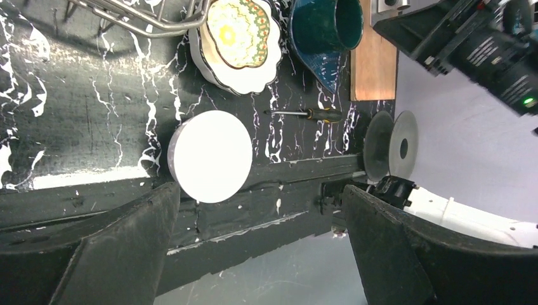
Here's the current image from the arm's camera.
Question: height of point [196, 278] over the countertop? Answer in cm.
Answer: 0.0

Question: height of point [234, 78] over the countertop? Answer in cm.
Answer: 4.5

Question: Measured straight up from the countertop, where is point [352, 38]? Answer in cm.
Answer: 8.0

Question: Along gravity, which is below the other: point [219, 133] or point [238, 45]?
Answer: point [238, 45]

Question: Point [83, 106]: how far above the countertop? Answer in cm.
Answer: 0.0

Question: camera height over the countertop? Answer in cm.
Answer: 32.9

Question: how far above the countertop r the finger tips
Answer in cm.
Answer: 22.2

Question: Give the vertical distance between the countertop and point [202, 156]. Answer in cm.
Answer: 5.1

